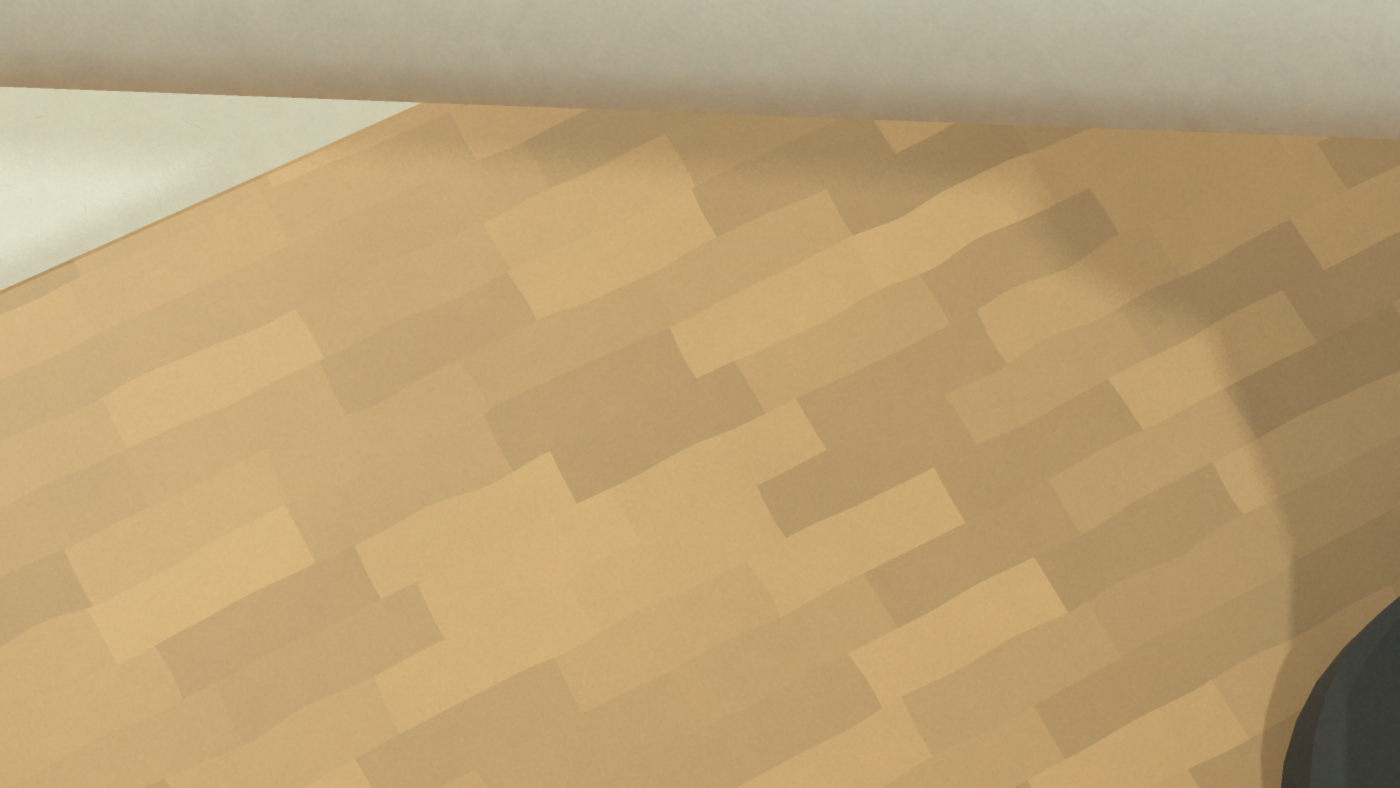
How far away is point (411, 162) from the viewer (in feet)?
2.23

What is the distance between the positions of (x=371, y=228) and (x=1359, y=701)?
10.59 inches

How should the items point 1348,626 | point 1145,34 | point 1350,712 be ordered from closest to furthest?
point 1145,34 → point 1350,712 → point 1348,626

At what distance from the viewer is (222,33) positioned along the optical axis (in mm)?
281

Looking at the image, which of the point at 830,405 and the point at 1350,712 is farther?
the point at 830,405

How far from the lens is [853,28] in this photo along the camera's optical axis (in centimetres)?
25.9

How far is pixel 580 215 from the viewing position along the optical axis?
678 millimetres

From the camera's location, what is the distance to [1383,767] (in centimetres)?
60.1

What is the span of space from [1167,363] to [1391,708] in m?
0.11

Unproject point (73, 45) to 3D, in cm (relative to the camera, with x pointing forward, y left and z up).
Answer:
(28.8, 6.8, 3.8)

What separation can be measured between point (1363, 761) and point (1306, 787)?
1.4 centimetres

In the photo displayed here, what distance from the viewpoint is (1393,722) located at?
0.60m

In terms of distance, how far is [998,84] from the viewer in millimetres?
263

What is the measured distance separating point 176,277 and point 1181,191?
0.26 meters

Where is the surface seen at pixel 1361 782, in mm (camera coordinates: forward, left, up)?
(599, -150, -88)

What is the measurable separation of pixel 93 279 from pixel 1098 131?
0.861 feet

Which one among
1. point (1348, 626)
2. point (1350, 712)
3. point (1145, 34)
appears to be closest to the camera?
point (1145, 34)

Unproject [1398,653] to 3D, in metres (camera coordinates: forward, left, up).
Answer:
(0.611, -0.161, -0.060)

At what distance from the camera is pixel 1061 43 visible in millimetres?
255

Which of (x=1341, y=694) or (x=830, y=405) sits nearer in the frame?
(x=1341, y=694)

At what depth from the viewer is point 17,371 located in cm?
65.4

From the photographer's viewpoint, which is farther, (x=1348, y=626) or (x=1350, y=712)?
(x=1348, y=626)

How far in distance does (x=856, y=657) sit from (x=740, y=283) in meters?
0.10
